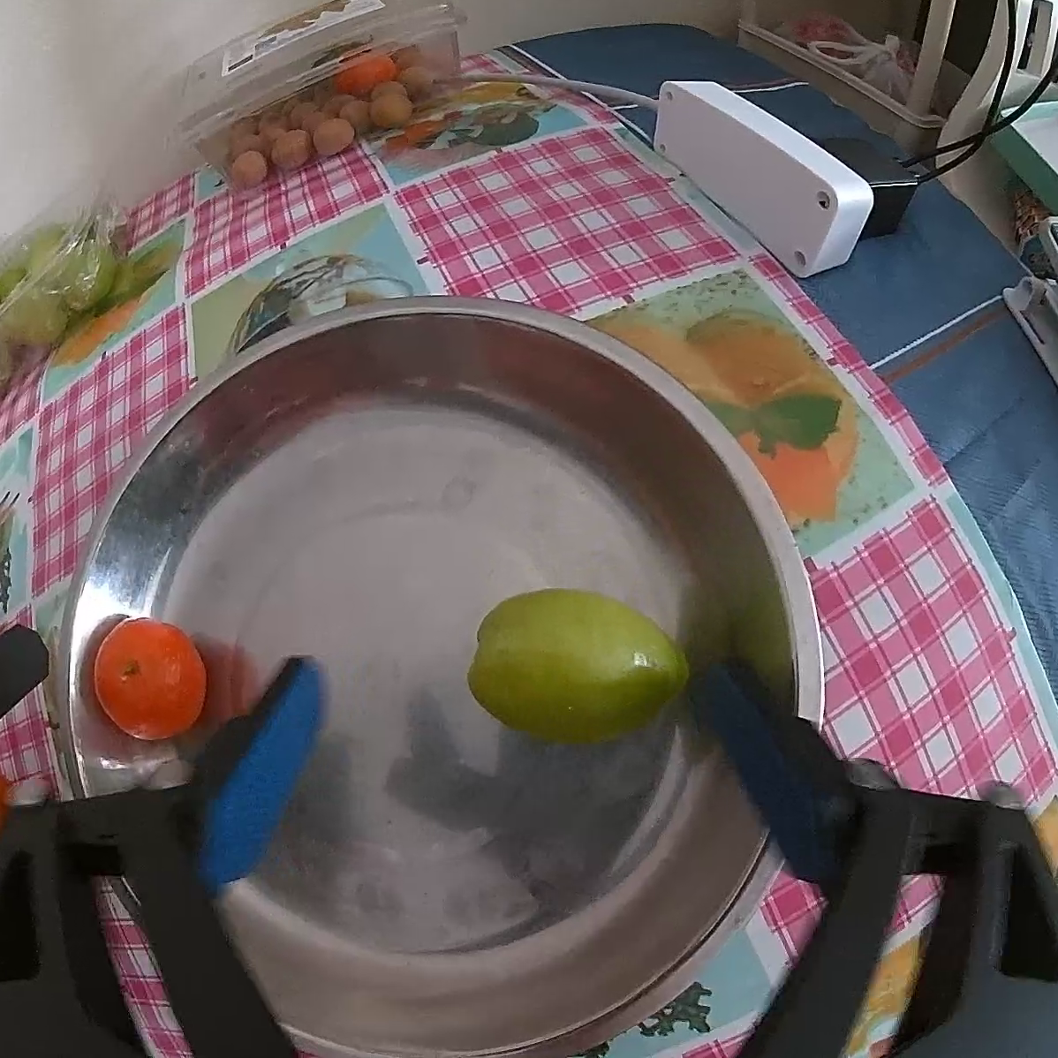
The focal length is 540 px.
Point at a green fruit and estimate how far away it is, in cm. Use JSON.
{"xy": [567, 665], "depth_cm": 11.6}
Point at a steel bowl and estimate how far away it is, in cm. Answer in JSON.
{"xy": [464, 884], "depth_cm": 13.0}
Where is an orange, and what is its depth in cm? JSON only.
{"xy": [150, 676], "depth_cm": 13.3}
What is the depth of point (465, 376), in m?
0.175
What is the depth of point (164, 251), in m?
0.269
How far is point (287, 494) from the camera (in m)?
0.181
